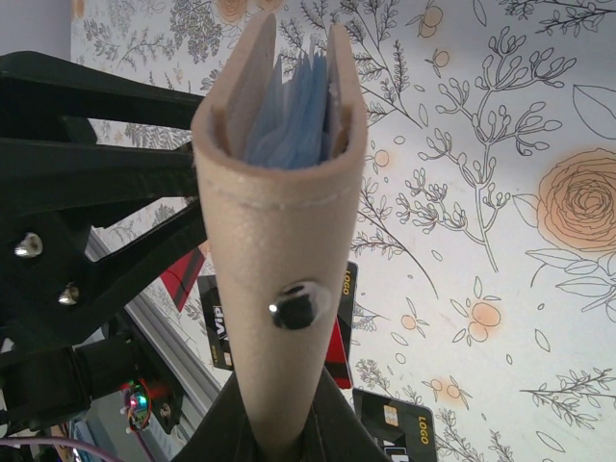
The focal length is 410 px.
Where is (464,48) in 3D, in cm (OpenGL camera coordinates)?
(6.9, 8.1, -19.0)

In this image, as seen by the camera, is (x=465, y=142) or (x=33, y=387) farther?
(x=33, y=387)

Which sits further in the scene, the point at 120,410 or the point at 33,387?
the point at 120,410

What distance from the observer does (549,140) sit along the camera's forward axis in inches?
6.78

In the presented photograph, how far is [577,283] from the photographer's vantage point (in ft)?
0.565

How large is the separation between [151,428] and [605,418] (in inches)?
18.46

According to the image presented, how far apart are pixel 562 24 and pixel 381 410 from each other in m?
0.210

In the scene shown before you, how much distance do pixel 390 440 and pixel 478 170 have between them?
0.535 feet

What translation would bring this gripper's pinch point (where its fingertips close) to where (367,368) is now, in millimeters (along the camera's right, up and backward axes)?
(41, -48, -157)

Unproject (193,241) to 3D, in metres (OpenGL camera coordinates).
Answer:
(-0.036, -0.003, -0.126)

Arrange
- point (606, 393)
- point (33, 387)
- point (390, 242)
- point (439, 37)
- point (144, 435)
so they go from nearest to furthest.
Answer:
1. point (606, 393)
2. point (439, 37)
3. point (390, 242)
4. point (33, 387)
5. point (144, 435)

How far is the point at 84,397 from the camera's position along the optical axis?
41.1 centimetres

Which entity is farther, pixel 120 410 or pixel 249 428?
pixel 120 410

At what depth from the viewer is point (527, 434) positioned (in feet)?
0.633

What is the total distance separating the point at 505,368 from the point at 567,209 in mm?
77

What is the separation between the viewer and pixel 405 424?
238 millimetres

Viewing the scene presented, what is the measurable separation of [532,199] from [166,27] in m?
0.328

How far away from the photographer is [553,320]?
0.180 m

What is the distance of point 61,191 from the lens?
9.7 cm

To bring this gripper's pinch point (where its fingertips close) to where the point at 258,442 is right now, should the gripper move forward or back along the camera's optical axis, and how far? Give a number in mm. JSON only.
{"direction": "back", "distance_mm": 28}

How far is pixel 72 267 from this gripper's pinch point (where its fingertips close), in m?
0.074

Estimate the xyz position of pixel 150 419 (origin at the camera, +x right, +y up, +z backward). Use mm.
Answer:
(-186, -222, -471)

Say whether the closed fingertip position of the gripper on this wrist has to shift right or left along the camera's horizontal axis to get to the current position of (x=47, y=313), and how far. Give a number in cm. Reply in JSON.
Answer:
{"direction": "left", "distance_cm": 7.1}

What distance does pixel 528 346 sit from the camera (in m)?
0.188

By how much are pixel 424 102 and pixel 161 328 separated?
0.370 meters

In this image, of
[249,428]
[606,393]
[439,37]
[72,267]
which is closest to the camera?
[249,428]

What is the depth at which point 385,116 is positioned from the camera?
8.72 inches
